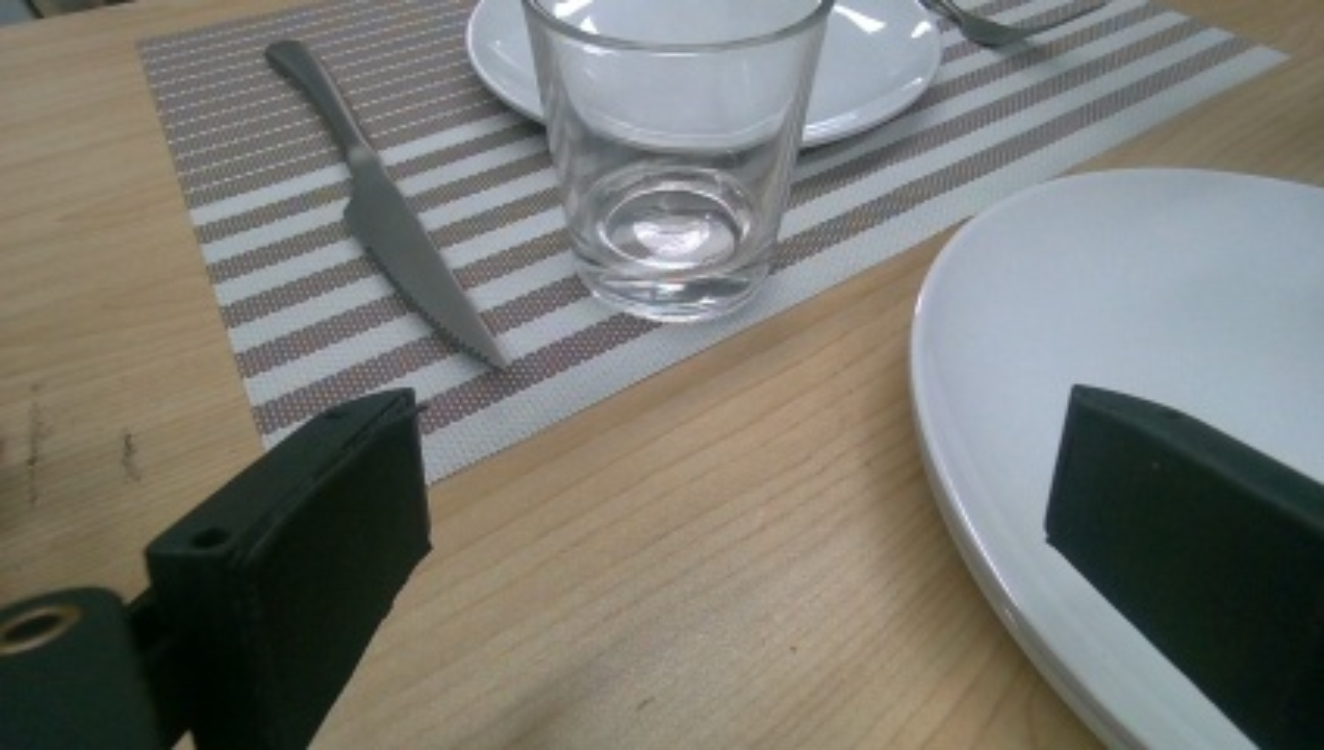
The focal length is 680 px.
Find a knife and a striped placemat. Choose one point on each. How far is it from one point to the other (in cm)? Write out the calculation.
Knife: pixel (382, 223), depth ~ 22.3 cm
Striped placemat: pixel (1022, 110), depth ~ 28.1 cm
Offset across the image ~ 25.0 cm
Depth offset = 28.1 - 22.3 = 5.8 cm
Total distance = sqrt(offset across the image**2 + depth offset**2) = sqrt(25.0**2 + 5.8**2) = 25.7 cm
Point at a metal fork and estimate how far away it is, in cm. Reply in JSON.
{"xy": [985, 32], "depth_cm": 32.2}
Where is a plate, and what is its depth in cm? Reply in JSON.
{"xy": [1128, 282], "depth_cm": 20.7}
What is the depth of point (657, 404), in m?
0.18
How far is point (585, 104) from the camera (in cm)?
15.4
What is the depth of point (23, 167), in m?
0.25
